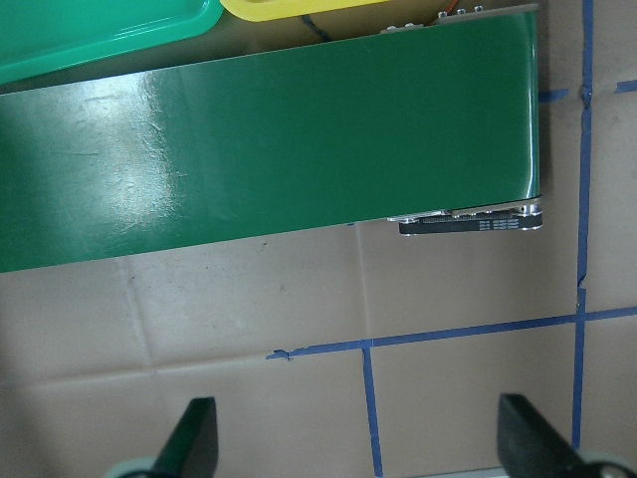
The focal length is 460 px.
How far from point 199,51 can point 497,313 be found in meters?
0.408

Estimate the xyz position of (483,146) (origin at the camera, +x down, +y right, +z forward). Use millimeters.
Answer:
(-75, 133, 386)

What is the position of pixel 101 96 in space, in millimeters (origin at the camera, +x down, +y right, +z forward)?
(-113, -181, 371)

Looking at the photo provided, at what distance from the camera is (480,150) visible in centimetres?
38.7

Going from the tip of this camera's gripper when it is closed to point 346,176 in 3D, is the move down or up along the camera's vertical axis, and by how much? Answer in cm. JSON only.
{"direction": "up", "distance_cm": 11.0}

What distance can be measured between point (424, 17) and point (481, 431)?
18.29 inches

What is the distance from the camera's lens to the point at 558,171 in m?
0.464

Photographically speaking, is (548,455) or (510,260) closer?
(548,455)

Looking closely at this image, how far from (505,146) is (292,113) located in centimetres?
18.0

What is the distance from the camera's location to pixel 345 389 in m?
0.534

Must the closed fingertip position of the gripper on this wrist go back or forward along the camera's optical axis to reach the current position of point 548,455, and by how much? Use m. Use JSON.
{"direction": "back", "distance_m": 0.047}

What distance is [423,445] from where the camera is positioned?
0.556 meters

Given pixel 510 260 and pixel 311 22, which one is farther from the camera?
pixel 510 260

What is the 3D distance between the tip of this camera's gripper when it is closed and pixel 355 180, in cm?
25.7

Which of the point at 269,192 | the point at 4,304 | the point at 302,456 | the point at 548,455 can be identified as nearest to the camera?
the point at 548,455

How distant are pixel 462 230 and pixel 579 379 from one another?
26.5cm

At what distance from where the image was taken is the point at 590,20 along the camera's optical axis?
1.393ft

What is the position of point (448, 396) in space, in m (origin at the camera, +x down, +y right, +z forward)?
(0.188, 0.145, 0.537)

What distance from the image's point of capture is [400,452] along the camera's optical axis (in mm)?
559

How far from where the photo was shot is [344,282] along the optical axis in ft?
1.630

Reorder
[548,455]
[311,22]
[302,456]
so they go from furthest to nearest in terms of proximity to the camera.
[302,456] > [311,22] > [548,455]

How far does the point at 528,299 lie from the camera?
503 mm

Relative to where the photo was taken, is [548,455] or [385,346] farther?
[385,346]

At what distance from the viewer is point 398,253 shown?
0.488 meters

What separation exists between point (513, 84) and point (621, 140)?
0.550 ft

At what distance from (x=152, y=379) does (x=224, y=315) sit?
119 mm

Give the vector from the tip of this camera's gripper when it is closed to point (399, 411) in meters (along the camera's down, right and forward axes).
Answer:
(0.148, 0.078, 0.383)
